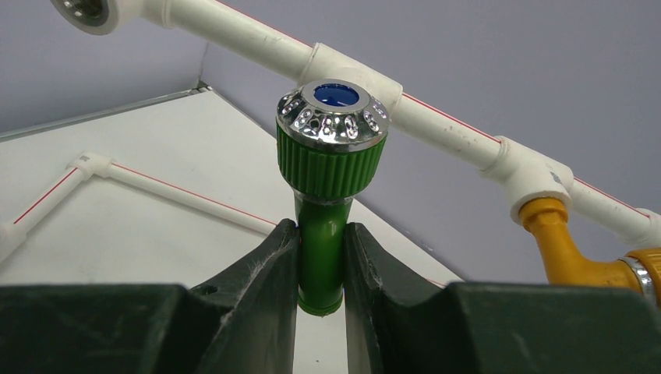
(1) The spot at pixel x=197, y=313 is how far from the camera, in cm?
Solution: That's 4.1 centimeters.
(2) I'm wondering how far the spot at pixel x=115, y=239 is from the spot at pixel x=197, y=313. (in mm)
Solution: About 520 millimeters, straight-line.
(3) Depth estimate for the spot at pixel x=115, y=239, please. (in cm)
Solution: The spot at pixel x=115, y=239 sits about 47.2 centimeters away.
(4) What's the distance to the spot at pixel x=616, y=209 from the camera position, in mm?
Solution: Approximately 256 millimeters.
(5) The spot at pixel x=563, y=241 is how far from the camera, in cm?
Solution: Its depth is about 19.8 centimeters.
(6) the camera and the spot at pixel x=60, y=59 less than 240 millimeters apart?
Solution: no
